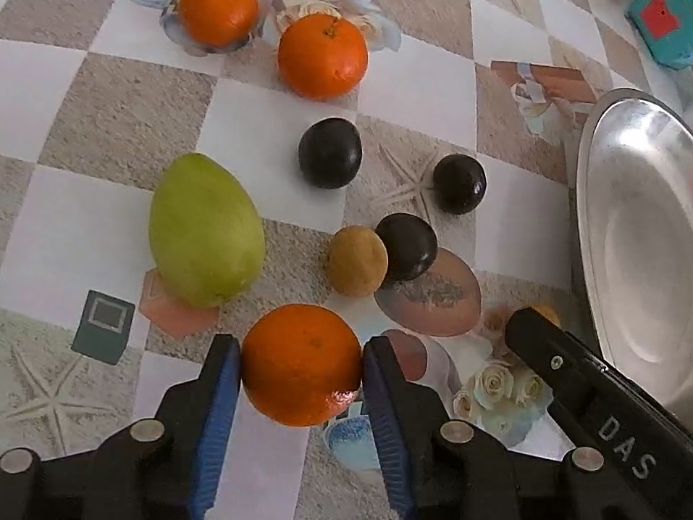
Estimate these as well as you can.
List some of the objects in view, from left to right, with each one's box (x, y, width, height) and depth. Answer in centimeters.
1. green pear: [148, 153, 117, 155]; 13.9 cm
2. black plum: [298, 117, 64, 72]; 17.3 cm
3. small brown fruit: [326, 226, 62, 71]; 16.2 cm
4. black plum: [375, 212, 63, 72]; 17.3 cm
5. black plum: [433, 154, 54, 61]; 18.5 cm

